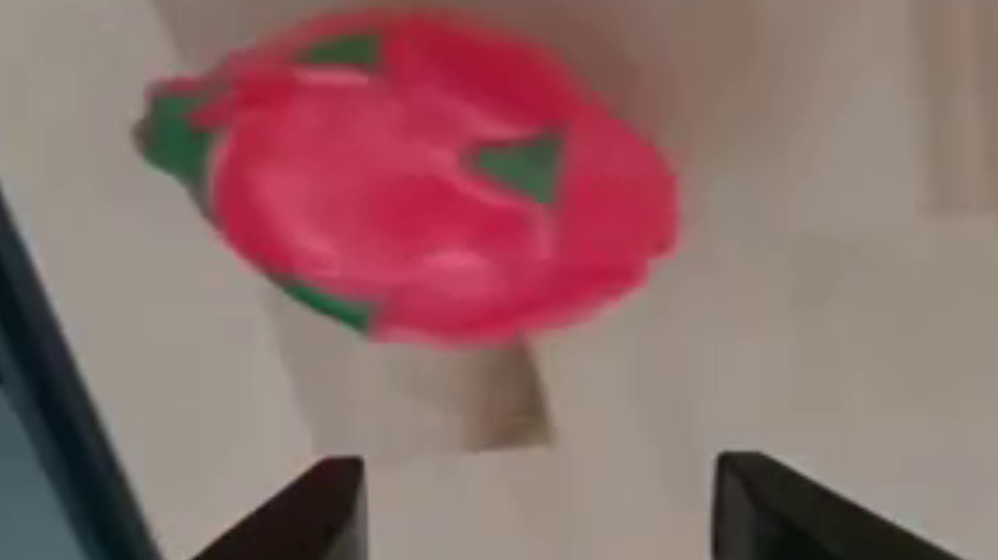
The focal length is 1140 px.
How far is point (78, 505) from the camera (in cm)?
24.5
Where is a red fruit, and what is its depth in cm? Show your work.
Location: (404, 162)
Edge pixels: (271, 44), (579, 318)
Size in pixels = √((579 − 271)² + (318 − 44)²) = 412 px
Real size ≈ 5.8 cm
Distance = focal length × real size / size in pixels = 1140 × 5.8 / 412 = 16.0 cm
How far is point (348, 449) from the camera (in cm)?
22.1
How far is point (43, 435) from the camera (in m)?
0.238
